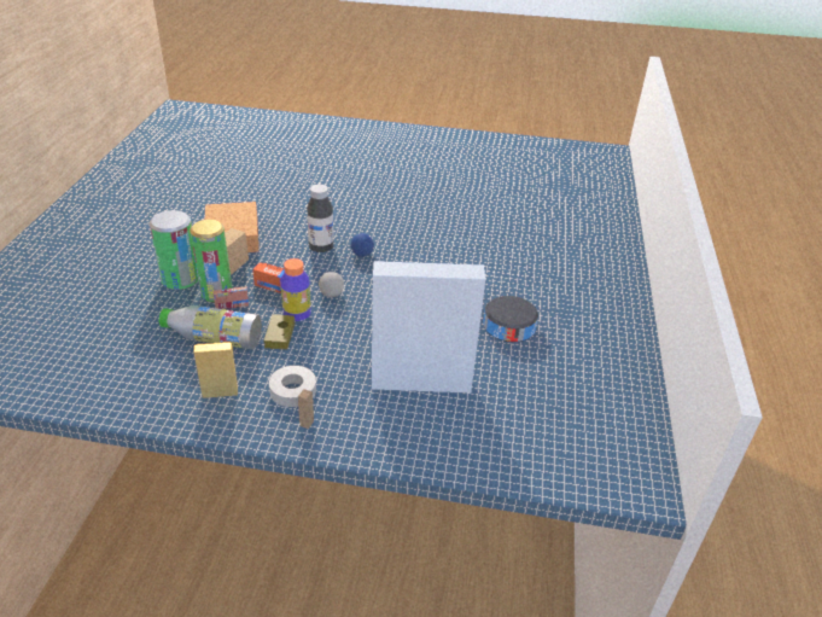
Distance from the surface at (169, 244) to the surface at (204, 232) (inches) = 3.2
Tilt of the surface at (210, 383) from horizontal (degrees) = 90
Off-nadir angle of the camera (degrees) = 53
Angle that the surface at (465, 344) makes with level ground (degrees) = 90
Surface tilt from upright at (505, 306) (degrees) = 90
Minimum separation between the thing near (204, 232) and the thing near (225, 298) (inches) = 0.3
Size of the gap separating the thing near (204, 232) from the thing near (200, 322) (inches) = 2.2
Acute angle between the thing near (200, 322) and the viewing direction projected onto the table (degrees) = 81
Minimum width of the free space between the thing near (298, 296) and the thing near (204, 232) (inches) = 3.8
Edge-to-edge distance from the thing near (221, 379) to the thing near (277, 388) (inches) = 1.8
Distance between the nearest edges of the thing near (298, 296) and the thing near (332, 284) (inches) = 1.2
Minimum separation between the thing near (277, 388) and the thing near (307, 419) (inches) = 1.0
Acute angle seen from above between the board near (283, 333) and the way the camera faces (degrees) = 1
